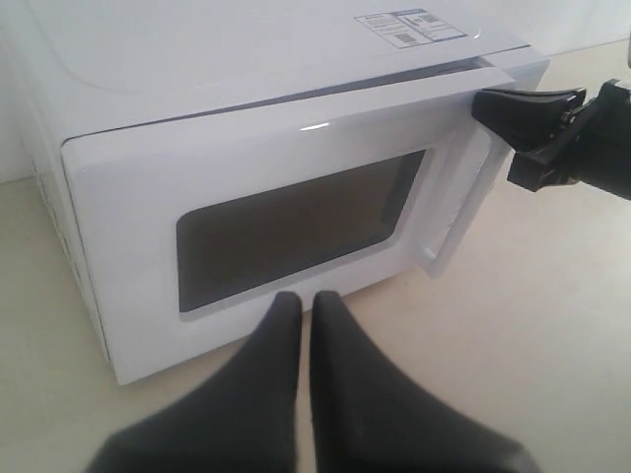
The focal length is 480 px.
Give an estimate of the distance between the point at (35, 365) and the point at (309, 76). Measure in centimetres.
Roughly 35.4 cm
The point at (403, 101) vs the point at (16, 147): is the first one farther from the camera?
No
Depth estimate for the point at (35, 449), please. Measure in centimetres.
Roughly 39.2 cm
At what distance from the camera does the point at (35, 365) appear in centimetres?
Roughly 44.3 cm
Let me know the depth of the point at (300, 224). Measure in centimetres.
Roughly 40.9 cm
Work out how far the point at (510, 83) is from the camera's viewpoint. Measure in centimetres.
Roughly 40.4 cm
